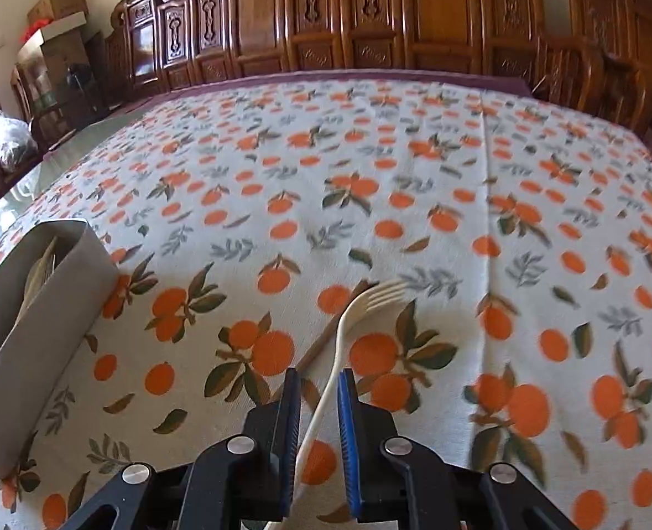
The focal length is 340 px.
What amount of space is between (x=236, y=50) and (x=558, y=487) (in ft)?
5.17

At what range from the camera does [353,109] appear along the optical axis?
430 mm

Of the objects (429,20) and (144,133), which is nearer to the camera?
(144,133)

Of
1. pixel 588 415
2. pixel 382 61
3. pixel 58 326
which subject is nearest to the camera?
pixel 588 415

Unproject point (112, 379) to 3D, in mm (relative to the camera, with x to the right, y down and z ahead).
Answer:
(-135, 69, 175)

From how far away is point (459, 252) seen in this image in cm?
21.5

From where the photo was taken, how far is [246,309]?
203 millimetres

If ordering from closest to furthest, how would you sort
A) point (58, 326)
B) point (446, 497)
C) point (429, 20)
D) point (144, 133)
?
point (446, 497), point (58, 326), point (144, 133), point (429, 20)

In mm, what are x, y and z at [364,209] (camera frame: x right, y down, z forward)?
(30, -42, 259)

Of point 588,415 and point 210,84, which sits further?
point 210,84

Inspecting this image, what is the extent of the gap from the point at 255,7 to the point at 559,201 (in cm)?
138.4

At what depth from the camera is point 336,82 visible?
21.89 inches

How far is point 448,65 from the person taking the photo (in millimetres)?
963

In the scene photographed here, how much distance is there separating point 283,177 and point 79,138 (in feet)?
2.71

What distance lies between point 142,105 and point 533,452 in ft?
5.78

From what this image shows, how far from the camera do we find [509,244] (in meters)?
0.22

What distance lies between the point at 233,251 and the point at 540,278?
0.21 metres

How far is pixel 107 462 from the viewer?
0.14 metres

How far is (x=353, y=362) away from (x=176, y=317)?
0.389ft

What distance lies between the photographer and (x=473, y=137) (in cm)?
34.1

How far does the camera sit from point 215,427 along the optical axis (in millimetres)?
150

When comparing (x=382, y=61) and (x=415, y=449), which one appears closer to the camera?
(x=415, y=449)

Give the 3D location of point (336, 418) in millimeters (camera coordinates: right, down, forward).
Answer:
(5, 72, 148)
